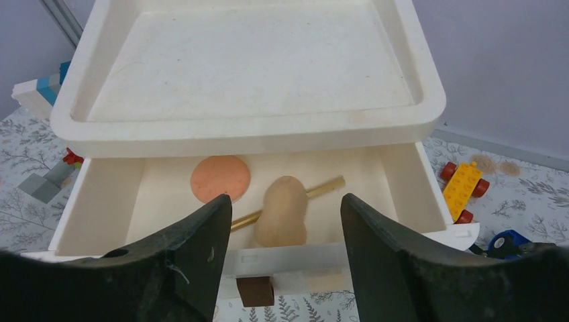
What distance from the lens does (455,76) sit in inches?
16.92

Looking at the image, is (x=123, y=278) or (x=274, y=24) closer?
(x=123, y=278)

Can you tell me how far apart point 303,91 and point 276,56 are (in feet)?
0.161

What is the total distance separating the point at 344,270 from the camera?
0.536 feet

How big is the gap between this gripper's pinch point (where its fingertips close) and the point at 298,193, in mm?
86

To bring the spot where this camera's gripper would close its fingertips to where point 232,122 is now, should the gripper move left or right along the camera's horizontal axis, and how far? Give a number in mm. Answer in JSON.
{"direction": "left", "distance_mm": 35}

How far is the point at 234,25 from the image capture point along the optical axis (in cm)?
27.1

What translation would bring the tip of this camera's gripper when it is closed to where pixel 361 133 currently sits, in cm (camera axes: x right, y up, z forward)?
(4.9, 3.8, 3.9)

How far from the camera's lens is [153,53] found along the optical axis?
0.252 meters

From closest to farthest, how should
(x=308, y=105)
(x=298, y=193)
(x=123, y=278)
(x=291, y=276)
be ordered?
1. (x=123, y=278)
2. (x=291, y=276)
3. (x=308, y=105)
4. (x=298, y=193)

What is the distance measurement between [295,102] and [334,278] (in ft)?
0.405

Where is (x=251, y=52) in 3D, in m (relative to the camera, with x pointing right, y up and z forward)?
(-0.030, 0.095, 0.247)

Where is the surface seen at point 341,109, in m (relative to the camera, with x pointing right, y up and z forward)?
(0.038, 0.039, 0.205)

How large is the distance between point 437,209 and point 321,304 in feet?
0.763

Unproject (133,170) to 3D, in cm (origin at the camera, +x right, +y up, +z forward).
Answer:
(-13.7, -0.5, 25.6)

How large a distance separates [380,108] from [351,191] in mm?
88

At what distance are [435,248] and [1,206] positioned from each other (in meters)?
0.611

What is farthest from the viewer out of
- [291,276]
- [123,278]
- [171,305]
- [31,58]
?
[31,58]

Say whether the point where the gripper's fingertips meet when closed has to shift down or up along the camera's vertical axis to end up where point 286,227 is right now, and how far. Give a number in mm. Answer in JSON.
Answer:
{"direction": "down", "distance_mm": 29}

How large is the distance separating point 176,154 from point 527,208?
479 mm

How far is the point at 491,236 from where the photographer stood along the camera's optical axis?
1.288 feet

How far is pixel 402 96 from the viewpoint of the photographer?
0.209 m

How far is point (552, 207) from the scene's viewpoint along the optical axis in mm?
413

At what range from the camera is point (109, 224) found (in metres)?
0.220

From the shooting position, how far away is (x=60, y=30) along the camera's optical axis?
65.1 centimetres

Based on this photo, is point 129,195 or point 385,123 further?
point 129,195
